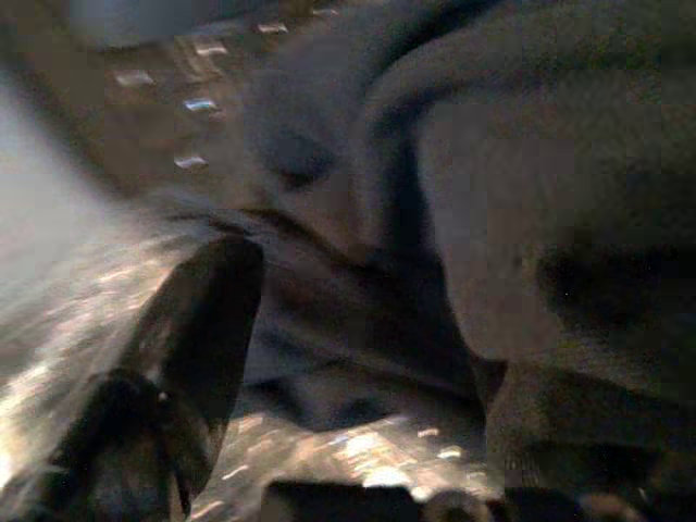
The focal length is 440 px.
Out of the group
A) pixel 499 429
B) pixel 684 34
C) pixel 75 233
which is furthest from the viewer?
pixel 75 233

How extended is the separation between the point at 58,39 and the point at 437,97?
0.232 metres

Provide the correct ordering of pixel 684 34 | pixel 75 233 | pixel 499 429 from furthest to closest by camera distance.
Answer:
pixel 75 233, pixel 499 429, pixel 684 34

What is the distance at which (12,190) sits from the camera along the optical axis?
0.182 meters

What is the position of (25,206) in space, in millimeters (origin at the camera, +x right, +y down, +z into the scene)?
(-136, -21, 184)

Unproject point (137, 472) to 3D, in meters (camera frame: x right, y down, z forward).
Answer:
(-0.027, 0.028, 0.057)

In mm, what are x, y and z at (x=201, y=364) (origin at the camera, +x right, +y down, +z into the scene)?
(-22, 17, 68)

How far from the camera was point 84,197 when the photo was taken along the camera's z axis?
20.4 cm

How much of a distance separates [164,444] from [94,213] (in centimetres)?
17.7

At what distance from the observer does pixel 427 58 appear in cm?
6.4

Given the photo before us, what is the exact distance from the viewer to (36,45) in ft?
0.677

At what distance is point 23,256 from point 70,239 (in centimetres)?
1.8

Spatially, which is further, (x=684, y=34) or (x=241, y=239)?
(x=241, y=239)

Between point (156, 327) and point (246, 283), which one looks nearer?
point (156, 327)

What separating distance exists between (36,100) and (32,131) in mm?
17

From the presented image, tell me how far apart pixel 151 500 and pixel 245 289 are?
40mm

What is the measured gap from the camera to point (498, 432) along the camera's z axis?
7.9cm

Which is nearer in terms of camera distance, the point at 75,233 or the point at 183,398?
the point at 183,398

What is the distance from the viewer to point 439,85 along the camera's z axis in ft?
0.210

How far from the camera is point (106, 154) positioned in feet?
0.742

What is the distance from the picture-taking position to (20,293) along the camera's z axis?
17.6 cm

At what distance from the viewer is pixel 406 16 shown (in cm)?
6.8
